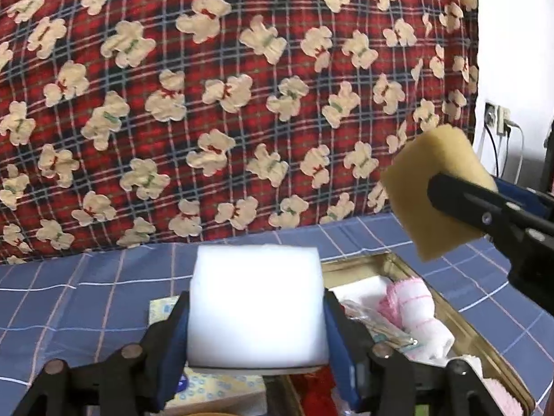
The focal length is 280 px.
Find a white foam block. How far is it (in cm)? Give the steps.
Pixel: (256, 299)
Endpoints: (189, 307), (322, 308)
Size in the image = √((322 - 189)² + (308 - 307)²) = 133 px
Physical size ≈ 5.3 cm
Depth = focal length × physical size / size in the image = 280 × 5.3 / 133 = 11.2 cm
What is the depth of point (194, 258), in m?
0.428
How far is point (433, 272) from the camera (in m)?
0.376
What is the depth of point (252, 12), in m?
0.311
